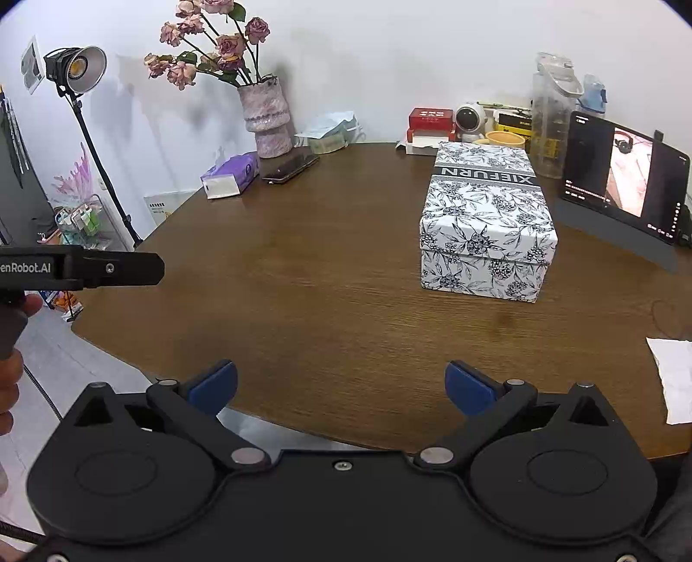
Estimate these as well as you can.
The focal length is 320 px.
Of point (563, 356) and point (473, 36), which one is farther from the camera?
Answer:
point (473, 36)
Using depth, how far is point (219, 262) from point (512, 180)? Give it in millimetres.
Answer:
478
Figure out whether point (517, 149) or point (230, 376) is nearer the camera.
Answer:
point (230, 376)
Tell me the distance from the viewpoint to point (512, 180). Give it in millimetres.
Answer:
383
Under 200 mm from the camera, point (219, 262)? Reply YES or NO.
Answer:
NO
